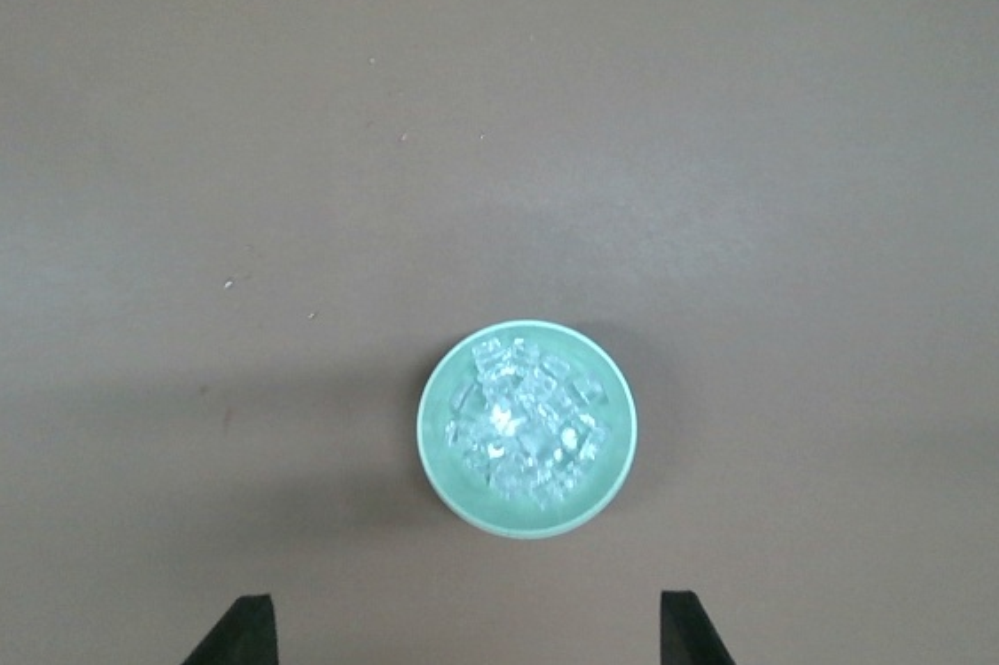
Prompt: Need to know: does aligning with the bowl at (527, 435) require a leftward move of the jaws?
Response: No

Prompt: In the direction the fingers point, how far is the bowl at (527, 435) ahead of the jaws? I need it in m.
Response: About 0.285 metres, forward only.

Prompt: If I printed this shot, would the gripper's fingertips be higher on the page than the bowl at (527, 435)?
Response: No.

